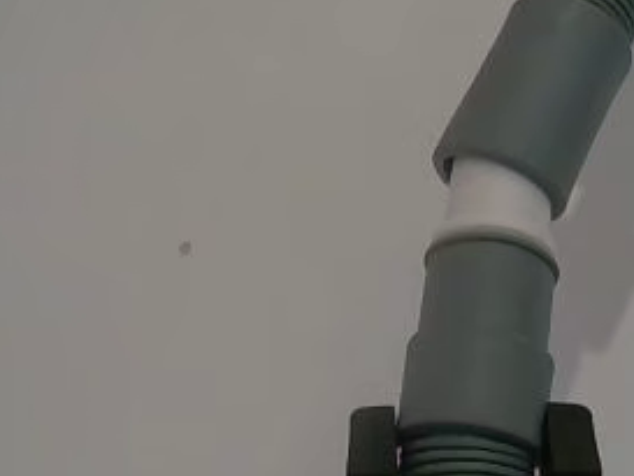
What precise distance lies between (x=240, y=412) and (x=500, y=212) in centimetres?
17.6

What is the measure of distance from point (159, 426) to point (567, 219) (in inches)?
6.28

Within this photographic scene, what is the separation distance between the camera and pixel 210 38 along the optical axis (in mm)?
373

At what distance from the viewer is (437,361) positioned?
15.8 cm

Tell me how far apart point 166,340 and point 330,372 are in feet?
0.218

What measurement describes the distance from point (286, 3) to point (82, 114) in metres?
0.094

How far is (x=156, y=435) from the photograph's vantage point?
12.90 inches

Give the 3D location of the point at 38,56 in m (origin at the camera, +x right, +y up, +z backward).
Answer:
(-0.113, 0.073, -0.404)

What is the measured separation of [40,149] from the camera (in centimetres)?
38.9

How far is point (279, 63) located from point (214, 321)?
0.101m

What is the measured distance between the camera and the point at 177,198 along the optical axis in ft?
1.168

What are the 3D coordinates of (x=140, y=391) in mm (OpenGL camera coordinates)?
(-63, -56, -336)

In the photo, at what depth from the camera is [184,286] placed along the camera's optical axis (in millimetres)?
342

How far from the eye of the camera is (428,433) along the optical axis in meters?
0.154

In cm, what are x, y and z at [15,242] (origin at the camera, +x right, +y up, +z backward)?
(-11.7, -0.3, -37.9)

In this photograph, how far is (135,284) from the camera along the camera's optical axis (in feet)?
1.153

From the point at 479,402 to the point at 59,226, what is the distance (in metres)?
0.257

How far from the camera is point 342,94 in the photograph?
34.2 cm
